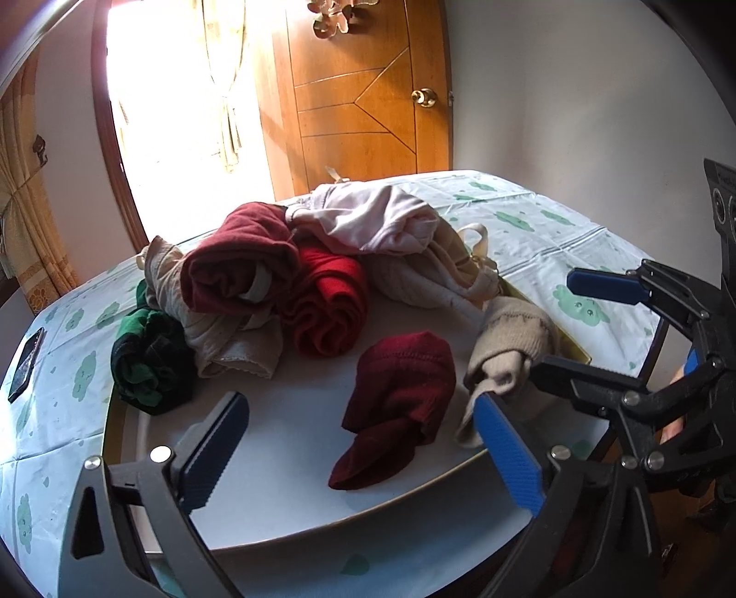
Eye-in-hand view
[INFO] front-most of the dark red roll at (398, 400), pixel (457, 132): The dark red roll at (398, 400).
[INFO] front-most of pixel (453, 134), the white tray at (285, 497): The white tray at (285, 497).
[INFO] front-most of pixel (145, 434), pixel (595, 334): Pixel (145, 434).
